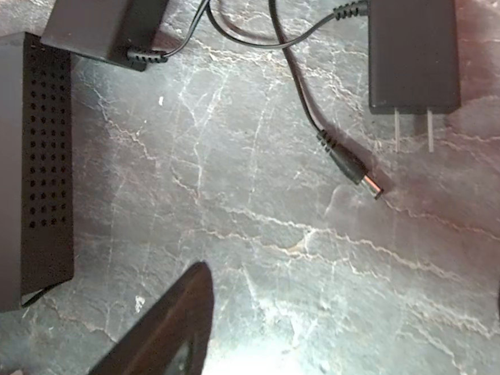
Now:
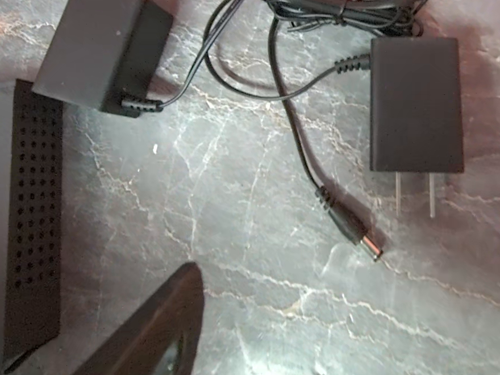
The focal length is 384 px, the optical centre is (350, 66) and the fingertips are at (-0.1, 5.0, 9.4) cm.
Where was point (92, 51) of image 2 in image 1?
[97, 3]
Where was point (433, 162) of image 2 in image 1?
[430, 99]
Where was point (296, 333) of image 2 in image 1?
[301, 271]
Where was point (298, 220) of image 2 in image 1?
[301, 164]
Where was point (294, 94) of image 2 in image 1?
[294, 42]
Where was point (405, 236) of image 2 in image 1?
[405, 176]
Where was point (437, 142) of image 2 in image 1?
[434, 80]
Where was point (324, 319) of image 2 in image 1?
[327, 256]
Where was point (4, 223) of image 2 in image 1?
[18, 167]
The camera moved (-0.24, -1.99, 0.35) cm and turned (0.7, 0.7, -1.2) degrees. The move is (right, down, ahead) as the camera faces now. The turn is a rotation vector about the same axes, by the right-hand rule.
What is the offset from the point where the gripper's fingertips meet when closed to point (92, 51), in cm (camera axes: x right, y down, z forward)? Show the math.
Same point in image 1: (97, 3)
Lens distortion: small
Corrected for the turn = (97, 3) rotated by (-0.7, -0.7, 1.2) degrees = (92, 2)
Shift in y = 2 − 51 = -49 px
Pixels from centre = 2 − 66 = -64 px
Depth = (focal length × move down − pixels from centre × move ahead) ÷ shift = (384 × (-1.99) − (-64) × 0.35) ÷ (-49) = (-764.16 − (-22.4)) ÷ (-49) = -741.76 ÷ (-49) = 15.1 cm
Right of the camera = (x − centre x) × depth ÷ focal length = (92 − 350) × 15.1 ÷ 384 = -10.1 cm
Down from the camera = (y − centre y) × depth ÷ focal length = (51 − 66) × 15.1 ÷ 384 = -0.6 cm
From the fingertips = (right, down, depth) − fingertips = (-10.1, -0.6, 15.1) − (-0.1, 5.0, 9.4) = (-10.0, -5.6, 5.7) cm
If I closed now, would that point be between the fingertips? no
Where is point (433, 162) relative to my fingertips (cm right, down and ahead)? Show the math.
Same point in image 1: (430, 99)
Lens distortion: small, but non-square pixels can throw off triangulation
Depth ≈ 14.1 cm
Right of the camera ≈ 3.1 cm
Down from the camera ≈ 3.3 cm
From the fingertips = (right, down, depth) − fingertips = (3.1, 3.3, 14.1) − (-0.1, 5.0, 9.4) = (3.2, -1.7, 4.7) cm
If I closed now, would that point be between the fingertips? no
